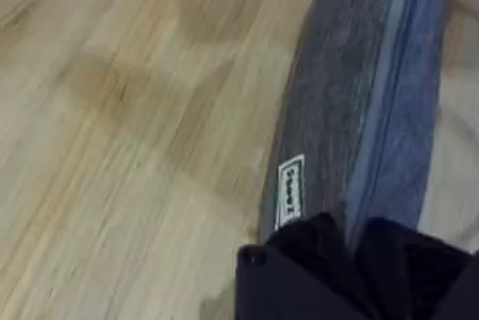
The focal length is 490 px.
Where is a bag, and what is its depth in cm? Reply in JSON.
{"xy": [352, 149], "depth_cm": 20.5}
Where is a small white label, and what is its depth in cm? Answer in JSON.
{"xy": [291, 170], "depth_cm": 23.3}
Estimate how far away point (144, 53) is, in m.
0.314
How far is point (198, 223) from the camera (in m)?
0.273
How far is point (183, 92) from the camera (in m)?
0.305
